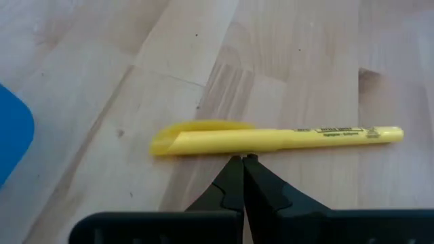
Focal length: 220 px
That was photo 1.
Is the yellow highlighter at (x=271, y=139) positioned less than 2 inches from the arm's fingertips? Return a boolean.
True
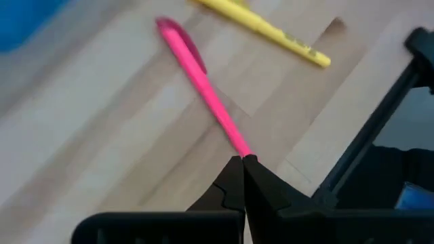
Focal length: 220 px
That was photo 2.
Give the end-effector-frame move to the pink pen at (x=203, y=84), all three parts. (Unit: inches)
0.9 to the left / 1.0 up / 3.2 forward
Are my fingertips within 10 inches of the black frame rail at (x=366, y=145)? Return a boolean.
True
